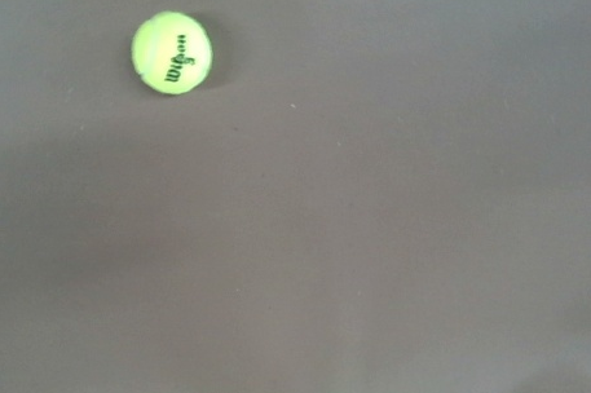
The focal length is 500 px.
What is the depth value of the tennis ball in centimetres? 41.3
How wide is the tennis ball, for grasping purposes in centimetres? 6.8
